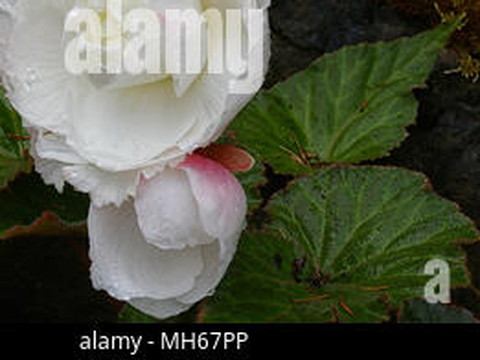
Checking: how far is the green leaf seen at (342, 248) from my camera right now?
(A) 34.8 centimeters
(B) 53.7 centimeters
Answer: (B)
